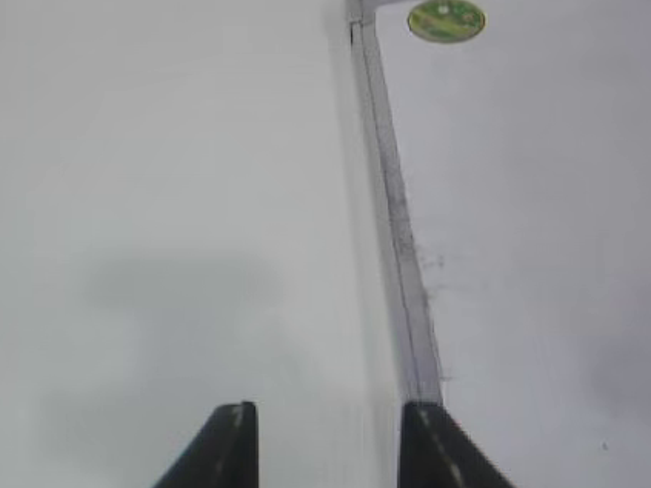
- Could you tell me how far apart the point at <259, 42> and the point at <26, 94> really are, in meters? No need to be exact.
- 0.16 meters.
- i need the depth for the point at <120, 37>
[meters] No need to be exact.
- 0.56 meters.
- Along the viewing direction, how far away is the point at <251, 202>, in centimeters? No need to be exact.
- 44 centimeters.
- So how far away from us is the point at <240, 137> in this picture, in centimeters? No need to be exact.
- 48 centimeters.
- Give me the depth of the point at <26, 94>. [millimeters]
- 519 millimeters.
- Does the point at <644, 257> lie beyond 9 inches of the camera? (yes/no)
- Yes.
